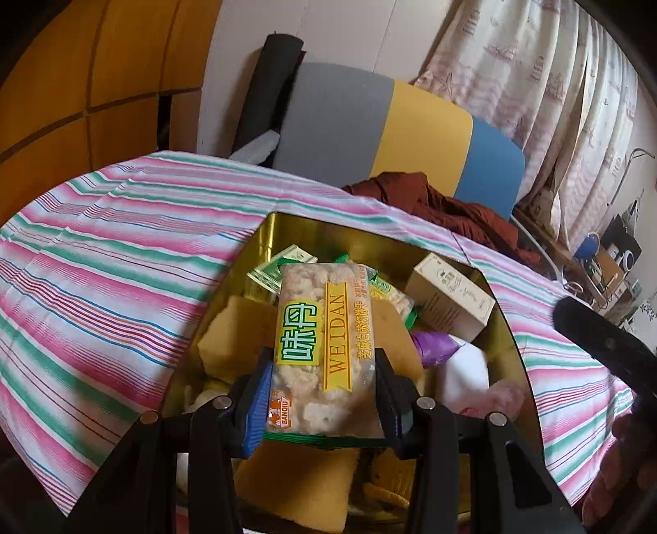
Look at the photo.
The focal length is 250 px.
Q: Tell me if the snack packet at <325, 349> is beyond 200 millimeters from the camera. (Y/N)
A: N
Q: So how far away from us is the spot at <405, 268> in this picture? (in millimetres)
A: Its depth is about 294 millimeters.
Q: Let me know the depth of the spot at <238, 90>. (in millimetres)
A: Around 897 millimeters.
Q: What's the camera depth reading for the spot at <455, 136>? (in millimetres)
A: Depth: 790 millimeters.
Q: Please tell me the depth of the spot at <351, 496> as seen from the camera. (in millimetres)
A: That's 98 millimeters.
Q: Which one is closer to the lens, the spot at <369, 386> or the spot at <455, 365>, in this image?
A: The spot at <369, 386> is nearer.
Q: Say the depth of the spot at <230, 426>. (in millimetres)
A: Looks like 67 millimeters.
